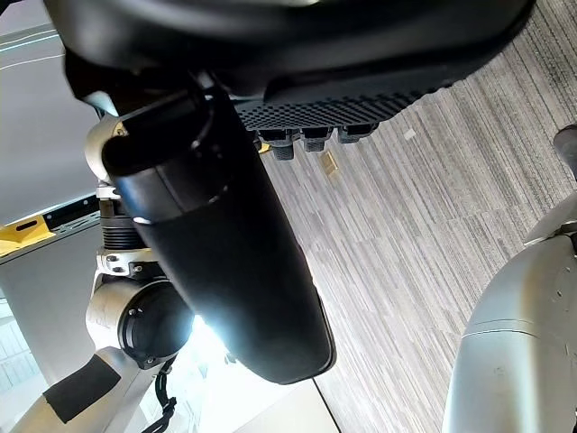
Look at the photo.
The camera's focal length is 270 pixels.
the spot at pixel (536, 193) z-depth (centimetres): 60
the spot at pixel (220, 335) depth (from camera) (centimetres): 7
the spot at pixel (198, 215) depth value (centimetres): 6
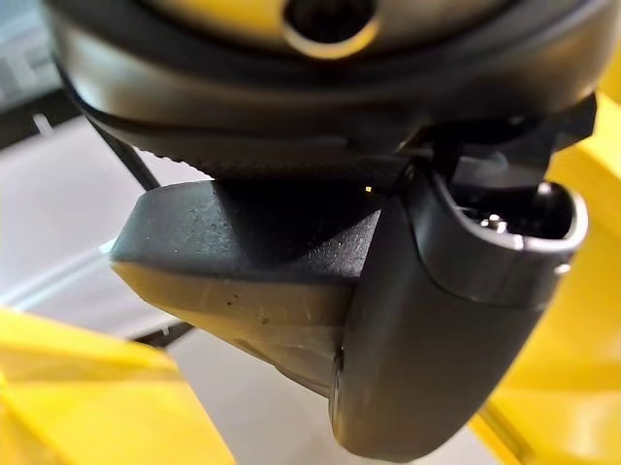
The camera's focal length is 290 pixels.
the spot at pixel (69, 18) z-depth (centimetres): 4
the spot at pixel (208, 125) depth (from camera) (centimetres): 6
the spot at pixel (505, 356) depth value (centimetres): 6
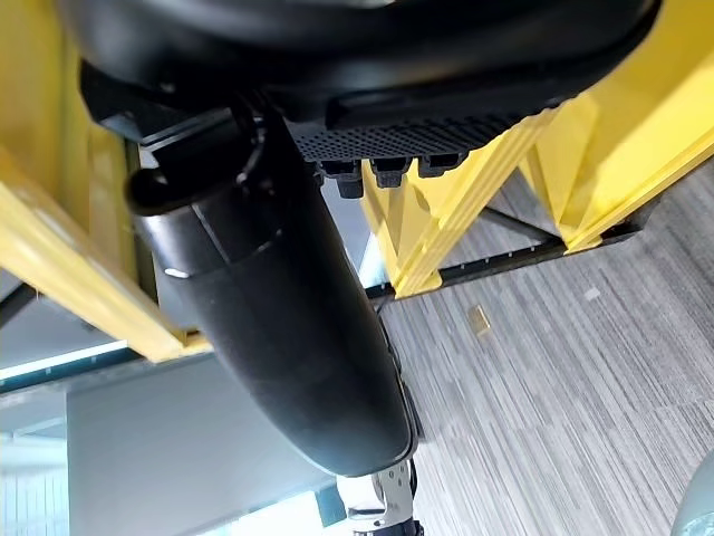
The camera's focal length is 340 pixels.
the spot at pixel (244, 352) z-depth (centimetres): 7
the spot at pixel (605, 300) depth (from camera) (centimetres): 85
the spot at pixel (642, 421) depth value (centimetres): 82
